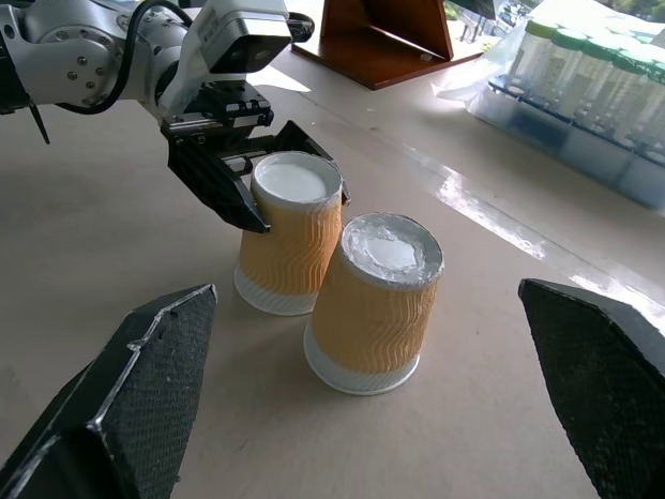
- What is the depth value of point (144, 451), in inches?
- That's 2.6 inches.
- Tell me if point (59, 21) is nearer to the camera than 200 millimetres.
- no
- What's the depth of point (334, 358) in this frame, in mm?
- Looks like 245 millimetres.
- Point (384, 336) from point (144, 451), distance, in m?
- It's about 0.173 metres.
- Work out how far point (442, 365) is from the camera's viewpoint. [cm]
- About 26.6 centimetres from the camera.
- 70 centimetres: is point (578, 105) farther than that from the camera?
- no
